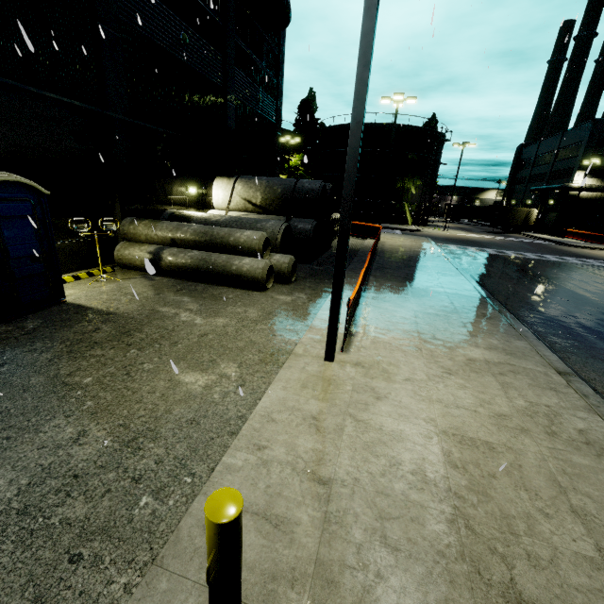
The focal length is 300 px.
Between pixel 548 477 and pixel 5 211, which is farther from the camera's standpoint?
pixel 5 211

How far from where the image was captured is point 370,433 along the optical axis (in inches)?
156

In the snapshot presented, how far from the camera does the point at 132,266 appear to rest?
10.7 metres

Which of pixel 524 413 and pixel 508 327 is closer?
pixel 524 413

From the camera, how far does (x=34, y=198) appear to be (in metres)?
6.79

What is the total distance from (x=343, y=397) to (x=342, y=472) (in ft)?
4.44

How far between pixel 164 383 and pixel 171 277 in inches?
251

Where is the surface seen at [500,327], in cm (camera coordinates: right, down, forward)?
(519, 68, 789)

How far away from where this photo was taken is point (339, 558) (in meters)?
2.57

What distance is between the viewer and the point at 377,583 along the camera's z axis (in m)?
2.42

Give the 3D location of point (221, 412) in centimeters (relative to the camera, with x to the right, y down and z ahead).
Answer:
(-116, 159, 434)

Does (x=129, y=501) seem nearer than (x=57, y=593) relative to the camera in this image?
No

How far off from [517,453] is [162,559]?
4117 mm

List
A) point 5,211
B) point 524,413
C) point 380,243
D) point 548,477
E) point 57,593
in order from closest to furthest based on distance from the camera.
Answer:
point 57,593
point 548,477
point 524,413
point 5,211
point 380,243

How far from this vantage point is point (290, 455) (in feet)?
11.6

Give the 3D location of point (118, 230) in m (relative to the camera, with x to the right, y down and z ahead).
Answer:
(-6.87, -2.67, 11.30)

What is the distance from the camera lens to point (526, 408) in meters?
4.74

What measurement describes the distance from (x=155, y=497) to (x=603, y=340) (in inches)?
440

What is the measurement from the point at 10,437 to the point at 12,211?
201 inches

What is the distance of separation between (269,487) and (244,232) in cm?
828

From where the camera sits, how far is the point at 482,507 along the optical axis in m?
3.11

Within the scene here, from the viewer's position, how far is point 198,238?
10.3 m

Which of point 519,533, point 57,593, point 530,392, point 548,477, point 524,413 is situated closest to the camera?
point 57,593
